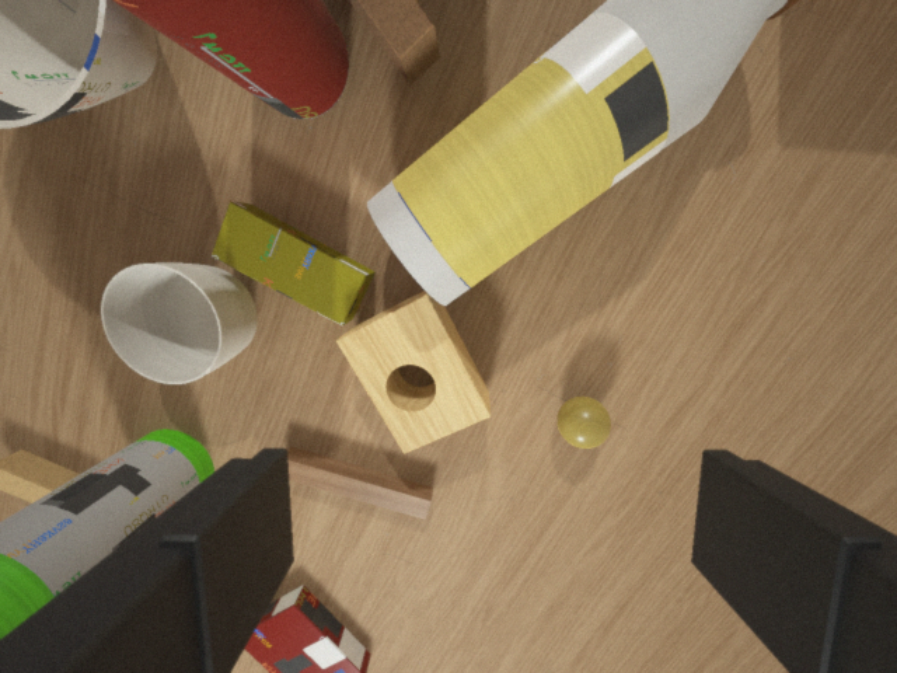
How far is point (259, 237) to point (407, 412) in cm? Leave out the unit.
12.5
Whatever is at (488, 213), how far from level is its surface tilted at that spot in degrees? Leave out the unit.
16
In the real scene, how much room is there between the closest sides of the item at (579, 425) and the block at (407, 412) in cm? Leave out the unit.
4.3
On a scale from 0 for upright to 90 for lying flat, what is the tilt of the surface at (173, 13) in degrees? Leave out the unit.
0
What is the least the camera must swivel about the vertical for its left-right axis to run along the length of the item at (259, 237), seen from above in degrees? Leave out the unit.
28
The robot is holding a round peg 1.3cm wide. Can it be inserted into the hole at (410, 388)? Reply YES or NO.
YES
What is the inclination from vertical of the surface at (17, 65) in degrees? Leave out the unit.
31
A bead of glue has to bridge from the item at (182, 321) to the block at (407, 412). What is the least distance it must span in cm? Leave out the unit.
6.0
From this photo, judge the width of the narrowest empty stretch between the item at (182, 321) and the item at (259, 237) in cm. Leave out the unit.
0.9
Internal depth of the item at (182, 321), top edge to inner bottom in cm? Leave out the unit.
3.6
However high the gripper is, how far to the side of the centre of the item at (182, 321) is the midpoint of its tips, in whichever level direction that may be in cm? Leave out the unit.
17.0
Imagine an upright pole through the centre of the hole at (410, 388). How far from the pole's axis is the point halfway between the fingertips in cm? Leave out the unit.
4.4
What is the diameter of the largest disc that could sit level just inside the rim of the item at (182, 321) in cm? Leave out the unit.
6.4
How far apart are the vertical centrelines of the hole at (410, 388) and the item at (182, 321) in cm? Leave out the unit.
13.7
